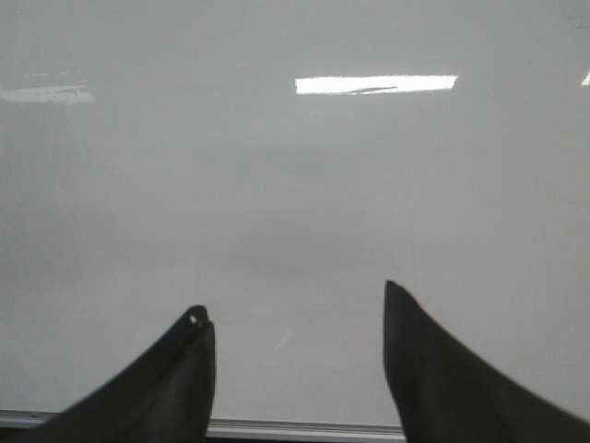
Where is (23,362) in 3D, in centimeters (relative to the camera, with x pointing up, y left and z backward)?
(-14.4, 25.5, -43.5)

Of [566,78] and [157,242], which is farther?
[157,242]

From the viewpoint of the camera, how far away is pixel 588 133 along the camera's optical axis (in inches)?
13.47

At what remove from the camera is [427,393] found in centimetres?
8.5

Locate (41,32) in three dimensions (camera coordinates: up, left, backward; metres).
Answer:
(0.144, 0.203, -0.371)

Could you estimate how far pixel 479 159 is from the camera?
353 mm

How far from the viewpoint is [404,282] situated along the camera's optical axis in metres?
0.378

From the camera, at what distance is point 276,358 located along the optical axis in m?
0.403

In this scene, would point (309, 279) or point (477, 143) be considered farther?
point (309, 279)

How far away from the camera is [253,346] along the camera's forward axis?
0.403 meters

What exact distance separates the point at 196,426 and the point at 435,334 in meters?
0.054

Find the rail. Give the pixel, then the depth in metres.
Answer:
[304, 429], 0.410 metres

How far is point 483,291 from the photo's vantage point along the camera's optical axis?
0.373 meters

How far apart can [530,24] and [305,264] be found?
9.73 inches

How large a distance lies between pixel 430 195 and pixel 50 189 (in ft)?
1.052

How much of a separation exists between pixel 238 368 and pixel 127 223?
6.35 inches

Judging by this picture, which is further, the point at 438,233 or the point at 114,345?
the point at 114,345

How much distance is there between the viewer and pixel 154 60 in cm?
36.5

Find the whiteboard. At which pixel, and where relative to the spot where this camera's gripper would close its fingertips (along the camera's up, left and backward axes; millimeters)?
(295, 202), offset (39, 0, -258)
